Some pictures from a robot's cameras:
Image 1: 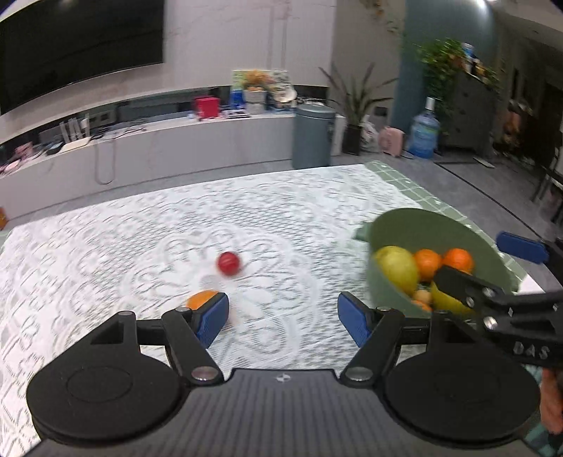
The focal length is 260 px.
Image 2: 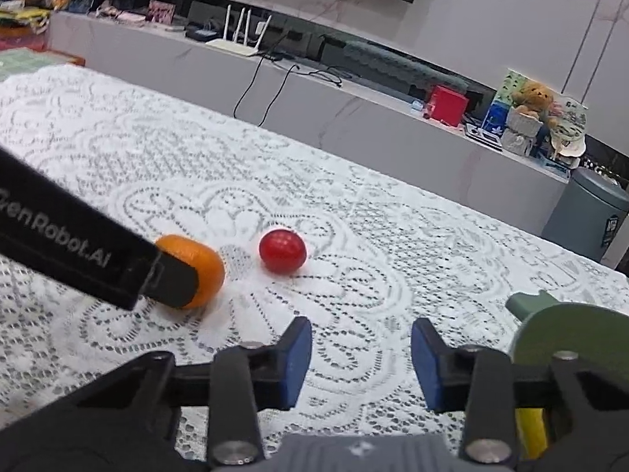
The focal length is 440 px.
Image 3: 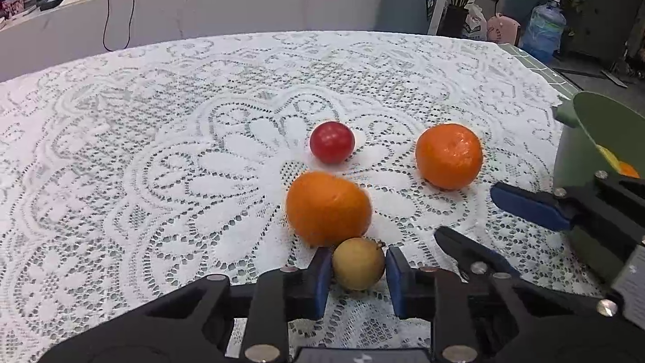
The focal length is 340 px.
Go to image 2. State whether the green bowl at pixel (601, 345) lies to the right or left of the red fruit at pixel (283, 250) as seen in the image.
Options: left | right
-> right
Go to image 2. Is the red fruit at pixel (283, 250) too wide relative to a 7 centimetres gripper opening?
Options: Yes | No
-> No
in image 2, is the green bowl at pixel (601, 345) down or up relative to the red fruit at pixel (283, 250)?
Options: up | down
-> down
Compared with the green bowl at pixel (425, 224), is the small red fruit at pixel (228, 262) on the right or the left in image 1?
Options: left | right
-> left
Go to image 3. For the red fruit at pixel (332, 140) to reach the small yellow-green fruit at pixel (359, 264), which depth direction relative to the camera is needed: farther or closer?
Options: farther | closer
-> closer
